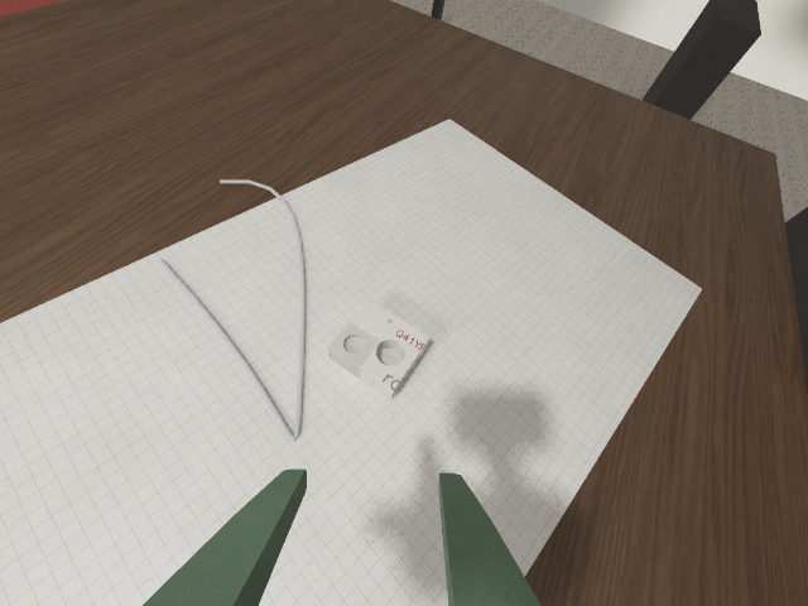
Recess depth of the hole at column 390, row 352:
1.6 centimetres
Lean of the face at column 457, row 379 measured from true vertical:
90 deg
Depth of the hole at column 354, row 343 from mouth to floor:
0.5 centimetres
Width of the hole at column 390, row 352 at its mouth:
2.4 centimetres
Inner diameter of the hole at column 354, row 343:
1.8 centimetres
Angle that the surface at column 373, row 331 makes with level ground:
0 deg
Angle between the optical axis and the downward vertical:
34 deg
